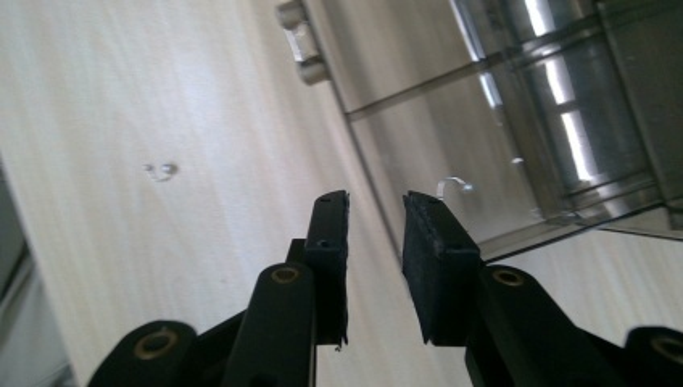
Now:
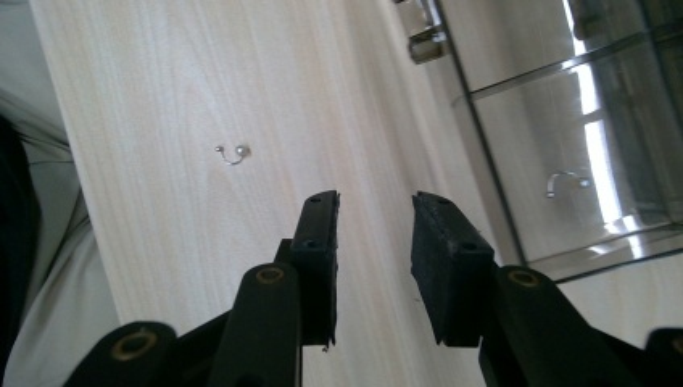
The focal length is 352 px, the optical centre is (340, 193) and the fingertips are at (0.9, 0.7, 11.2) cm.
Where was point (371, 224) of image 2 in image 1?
[293, 231]
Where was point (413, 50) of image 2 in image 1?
[303, 74]
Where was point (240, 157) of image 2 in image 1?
[168, 174]
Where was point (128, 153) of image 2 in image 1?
[61, 176]
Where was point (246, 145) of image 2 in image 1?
[172, 163]
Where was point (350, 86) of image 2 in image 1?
[266, 103]
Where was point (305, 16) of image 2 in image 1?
[221, 40]
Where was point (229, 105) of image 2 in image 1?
[154, 126]
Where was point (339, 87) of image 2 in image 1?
[256, 105]
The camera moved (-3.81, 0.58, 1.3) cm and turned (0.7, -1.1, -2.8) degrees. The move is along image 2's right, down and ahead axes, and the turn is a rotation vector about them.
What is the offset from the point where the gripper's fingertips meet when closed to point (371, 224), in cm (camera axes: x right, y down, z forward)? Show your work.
Same point in image 1: (293, 231)
Lens distortion: small
Corrected for the turn = (293, 231) rotated by (-0.7, 1.1, 2.8) degrees = (298, 233)
Shift in x = 298 - 371 = -73 px
Pixels from centre = 298 - 340 = -42 px
Depth = (focal length · move right - pixels from centre · move ahead) / shift = (352 · (-3.81) - (-42) · 1.3) / (-73) = (-1341.12 - (-54.6)) / (-73) = -1286.52 / (-73) = 17.6 cm
Right of the camera = (x - centre x) · depth / focal length = (371 - 340) · 17.6 / 352 = 1.6 cm
Down from the camera = (y - centre y) · depth / focal length = (224 - 193) · 17.6 / 352 = 1.6 cm
Offset = (right, down, depth) - fingertips = (1.6, 1.6, 17.6) - (0.9, 0.7, 11.2) = (0.7, 0.9, 6.4) cm
Between the fingers? no
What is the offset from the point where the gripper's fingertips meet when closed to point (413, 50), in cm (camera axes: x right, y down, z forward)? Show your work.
Same point in image 1: (303, 74)
Lens distortion: small
Corrected for the turn = (303, 74) rotated by (-0.7, 1.1, 2.8) degrees = (316, 77)
Shift in x = 316 - 413 = -97 px
Pixels from centre = 316 - 340 = -24 px
Depth = (focal length · move right - pixels from centre · move ahead) / shift = (352 · (-3.81) - (-24) · 1.3) / (-97) = (-1341.12 - (-31.2)) / (-97) = -1309.92 / (-97) = 13.5 cm
Right of the camera = (x - centre x) · depth / focal length = (413 - 340) · 13.5 / 352 = 2.8 cm
Down from the camera = (y - centre y) · depth / focal length = (50 - 193) · 13.5 / 352 = -5.5 cm
Offset = (right, down, depth) - fingertips = (2.8, -5.5, 13.5) - (0.9, 0.7, 11.2) = (1.9, -6.2, 2.3) cm
Between the fingers? no
